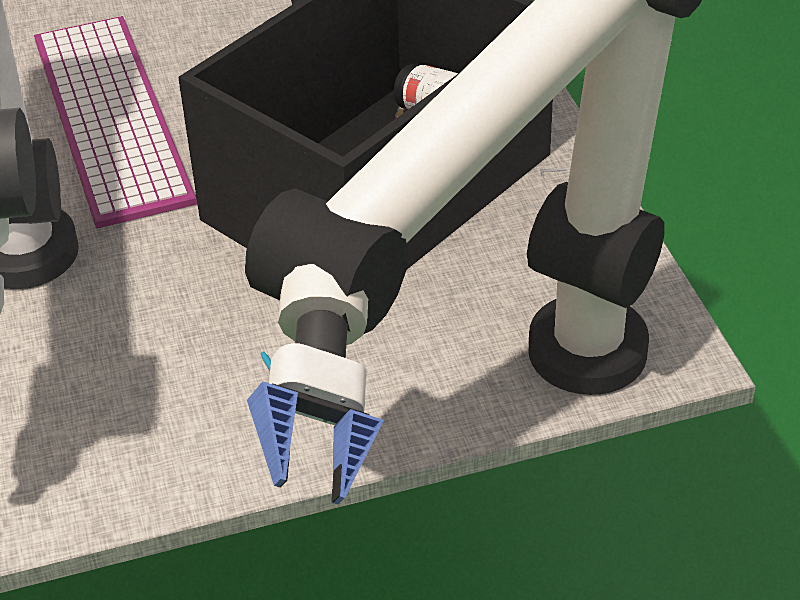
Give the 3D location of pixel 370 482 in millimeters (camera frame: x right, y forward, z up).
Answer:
(-31, 1697, -193)

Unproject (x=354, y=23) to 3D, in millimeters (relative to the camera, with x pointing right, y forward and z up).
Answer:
(-58, 2048, 353)

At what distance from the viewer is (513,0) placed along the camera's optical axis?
1.95 m

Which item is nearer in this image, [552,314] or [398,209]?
[398,209]

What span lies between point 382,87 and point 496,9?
24.3 cm

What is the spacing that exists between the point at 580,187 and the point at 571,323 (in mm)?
178

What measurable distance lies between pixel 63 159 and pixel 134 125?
0.10 metres

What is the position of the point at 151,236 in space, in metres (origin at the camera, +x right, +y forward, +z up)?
(-0.308, 1.987, 0.079)

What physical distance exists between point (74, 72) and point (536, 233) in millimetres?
831

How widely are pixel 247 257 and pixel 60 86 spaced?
0.85m

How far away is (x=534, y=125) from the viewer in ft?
6.60

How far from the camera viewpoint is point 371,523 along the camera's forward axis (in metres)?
2.48

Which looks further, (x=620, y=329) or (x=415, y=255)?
(x=415, y=255)

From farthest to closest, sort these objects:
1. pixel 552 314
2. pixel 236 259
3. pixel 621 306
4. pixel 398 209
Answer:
pixel 236 259 > pixel 552 314 > pixel 621 306 > pixel 398 209

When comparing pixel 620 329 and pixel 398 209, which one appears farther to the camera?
pixel 620 329

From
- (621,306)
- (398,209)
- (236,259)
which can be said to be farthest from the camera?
(236,259)

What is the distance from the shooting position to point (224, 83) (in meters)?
1.90

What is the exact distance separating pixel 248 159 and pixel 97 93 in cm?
41.9

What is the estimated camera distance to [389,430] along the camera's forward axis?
1.75 metres

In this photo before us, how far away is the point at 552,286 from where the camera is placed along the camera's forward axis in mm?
1903

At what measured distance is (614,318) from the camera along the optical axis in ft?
5.70

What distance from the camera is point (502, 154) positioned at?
1.98 metres

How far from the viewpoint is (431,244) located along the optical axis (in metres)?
1.95
